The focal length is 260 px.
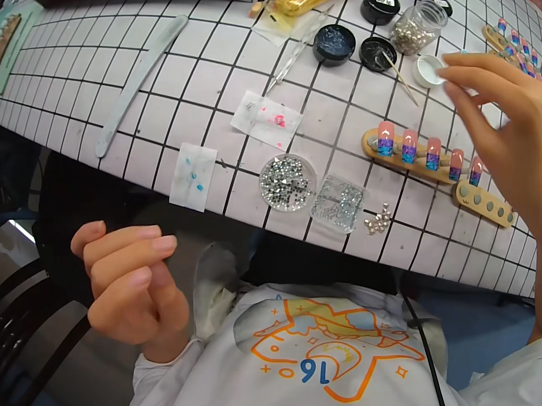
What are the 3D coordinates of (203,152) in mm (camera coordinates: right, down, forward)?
(-63, -46, 229)

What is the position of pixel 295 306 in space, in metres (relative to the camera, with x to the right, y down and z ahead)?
(0.031, 0.144, 0.338)

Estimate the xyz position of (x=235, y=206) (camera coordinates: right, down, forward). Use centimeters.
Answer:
(-3.3, 0.3, 23.5)

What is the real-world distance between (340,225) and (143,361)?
323 mm

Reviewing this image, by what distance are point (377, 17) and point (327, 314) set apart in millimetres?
371

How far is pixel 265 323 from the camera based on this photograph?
308mm

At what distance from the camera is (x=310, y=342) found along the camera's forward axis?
27.2cm

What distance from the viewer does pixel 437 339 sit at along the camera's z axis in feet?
1.322

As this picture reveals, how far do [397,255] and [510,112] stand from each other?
0.182 metres

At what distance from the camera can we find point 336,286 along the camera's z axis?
0.457 meters

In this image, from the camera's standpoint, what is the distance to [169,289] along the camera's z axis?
12.9 cm

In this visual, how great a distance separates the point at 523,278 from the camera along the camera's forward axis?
23.4 centimetres

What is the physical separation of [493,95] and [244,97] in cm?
19.8

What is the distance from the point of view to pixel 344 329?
0.310m

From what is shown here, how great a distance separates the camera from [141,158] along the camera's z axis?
23.3 cm

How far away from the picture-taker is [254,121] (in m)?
0.226
